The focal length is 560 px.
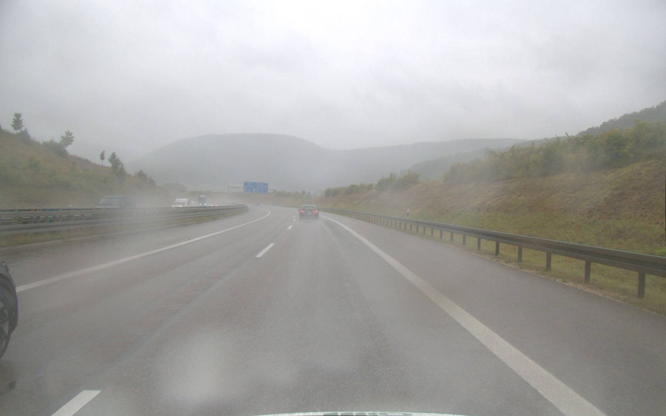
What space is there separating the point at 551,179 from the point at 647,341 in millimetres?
26724

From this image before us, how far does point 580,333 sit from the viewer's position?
268 inches

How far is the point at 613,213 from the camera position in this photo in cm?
2022

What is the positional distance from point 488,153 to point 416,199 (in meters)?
16.3

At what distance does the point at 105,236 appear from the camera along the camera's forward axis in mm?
26377

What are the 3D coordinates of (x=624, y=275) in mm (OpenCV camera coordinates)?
(7102, 1684, 13910)

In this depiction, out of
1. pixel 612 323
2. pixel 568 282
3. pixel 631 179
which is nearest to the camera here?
pixel 612 323

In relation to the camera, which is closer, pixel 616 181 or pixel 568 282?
pixel 568 282

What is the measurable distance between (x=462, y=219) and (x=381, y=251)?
18923mm

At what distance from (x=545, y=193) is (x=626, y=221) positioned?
1068 centimetres

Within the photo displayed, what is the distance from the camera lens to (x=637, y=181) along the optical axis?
21.8m

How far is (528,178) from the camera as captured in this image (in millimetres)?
36380

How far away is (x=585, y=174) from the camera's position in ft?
90.5

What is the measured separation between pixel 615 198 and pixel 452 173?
120 ft

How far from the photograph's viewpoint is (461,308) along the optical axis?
336 inches

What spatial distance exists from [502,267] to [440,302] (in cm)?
545

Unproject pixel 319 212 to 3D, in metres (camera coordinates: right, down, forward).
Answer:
(-1.62, 0.65, 49.15)

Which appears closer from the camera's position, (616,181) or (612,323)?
(612,323)

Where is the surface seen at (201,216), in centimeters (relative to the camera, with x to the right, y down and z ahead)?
(-1276, 106, 5233)

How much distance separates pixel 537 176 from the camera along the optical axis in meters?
35.2

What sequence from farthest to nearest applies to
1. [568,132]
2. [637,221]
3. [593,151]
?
[568,132] > [593,151] > [637,221]

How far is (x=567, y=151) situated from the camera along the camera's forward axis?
32853 millimetres

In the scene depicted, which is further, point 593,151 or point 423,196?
point 423,196
